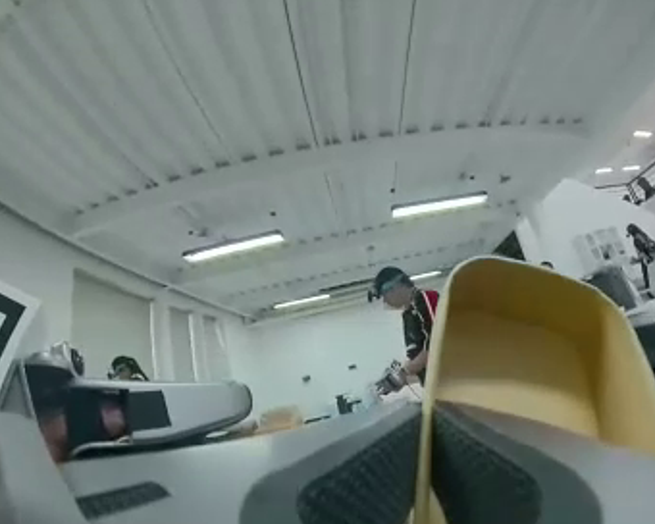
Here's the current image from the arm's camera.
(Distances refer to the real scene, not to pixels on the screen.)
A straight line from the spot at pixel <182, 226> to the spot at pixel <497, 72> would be 135.3 in long.
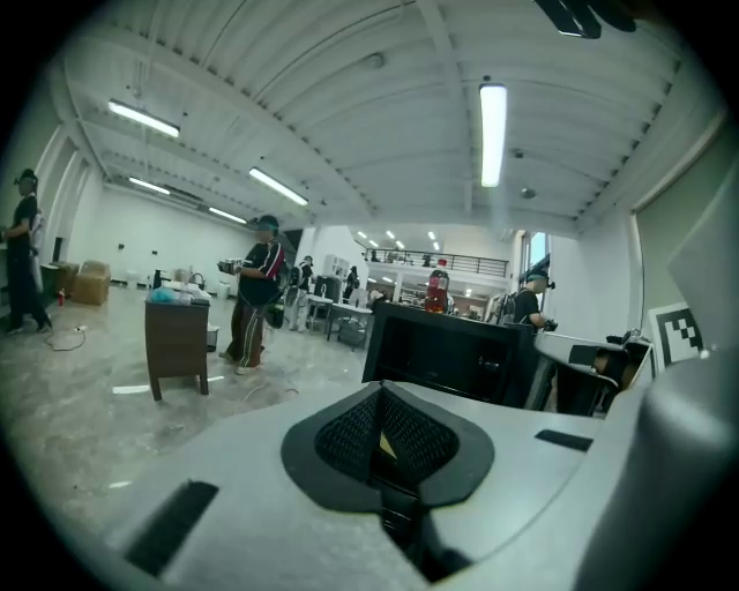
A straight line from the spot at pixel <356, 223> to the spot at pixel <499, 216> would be 108.2 in long.
